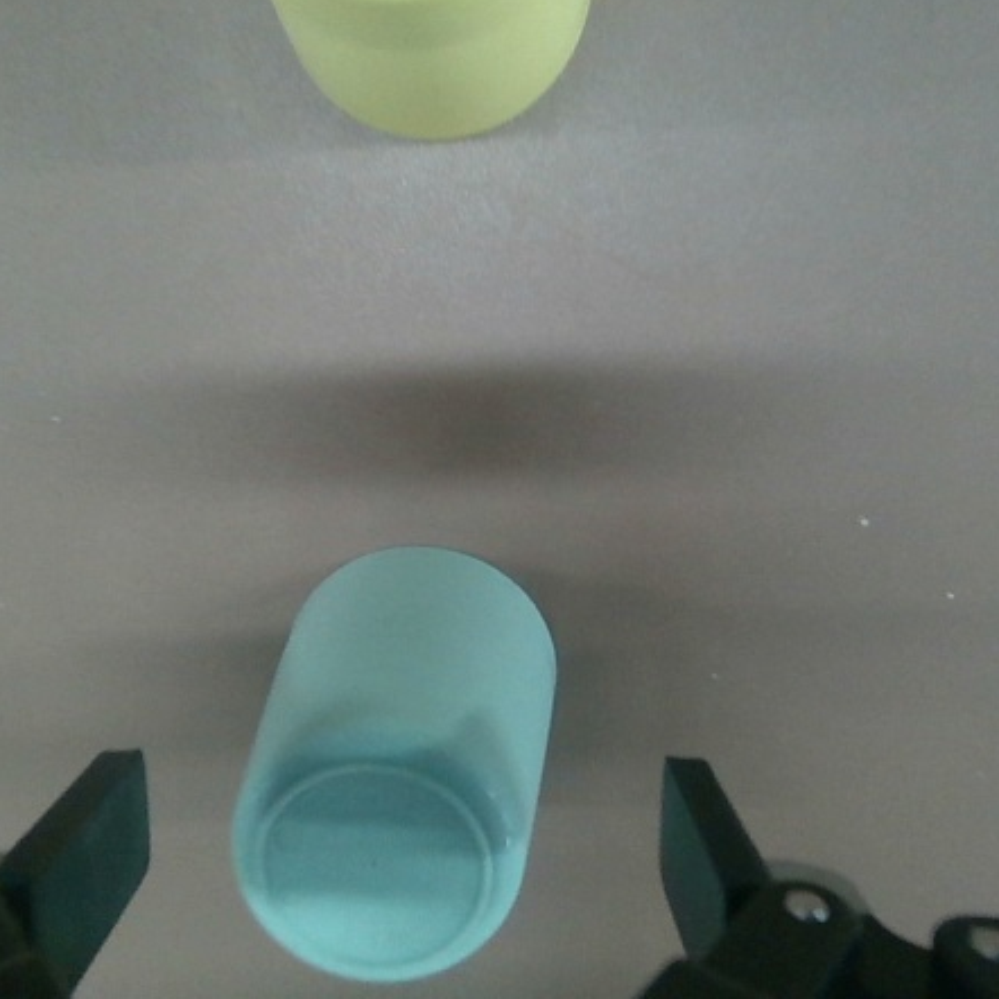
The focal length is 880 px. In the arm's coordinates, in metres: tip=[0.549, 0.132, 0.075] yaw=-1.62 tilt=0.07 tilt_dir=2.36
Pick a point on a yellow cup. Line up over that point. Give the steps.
Yellow cup: at (421, 16)
Going straight down, the gripper lands at: (413, 778)
Error right in the image: about 0.004 m
Error up in the image: about 0.135 m
Image right, in the arm's axes = (cos(yaw), sin(yaw)) = (cos(-1.62), sin(-1.62)) = (-0.049, -0.999)
Image up, in the arm's axes = (-sin(yaw), cos(yaw)) = (0.999, -0.049)
Move = error right * image right + error up * image up = 0.004 * (-0.049, -0.999) + 0.135 * (0.999, -0.049) = (0.135, -0.011) m
New position = tip + move = (0.549, 0.132) + (0.135, -0.011) = (0.684, 0.121) m
Length of the move = sqrt(0.135^2 + (-0.011)^2) = 0.135 m
Lined up before moving (within 0.02 m)? 0.135 >= 0.02, so no
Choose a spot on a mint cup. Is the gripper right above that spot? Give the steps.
Mint cup: at (398, 796)
Going straight down, the gripper lands at: (413, 778)
Error right in the image: about -0.002 m
Error up in the image: about -0.001 m
Image right, in the arm's axes = (cos(yaw), sin(yaw)) = (cos(-1.62), sin(-1.62)) = (-0.049, -0.999)
Image up, in the arm's axes = (-sin(yaw), cos(yaw)) = (0.999, -0.049)
Move = error right * image right + error up * image up = -0.002 * (-0.049, -0.999) + (-0.001) * (0.999, -0.049) = (-0.001, 0.002) m
New position = tip + move = (0.549, 0.132) + (-0.001, 0.002) = (0.548, 0.134) m
Length of the move = sqrt((-0.001)^2 + 0.002^2) = 0.002 m
Lined up (within 0.02 m)? 0.002 < 0.02, so yes
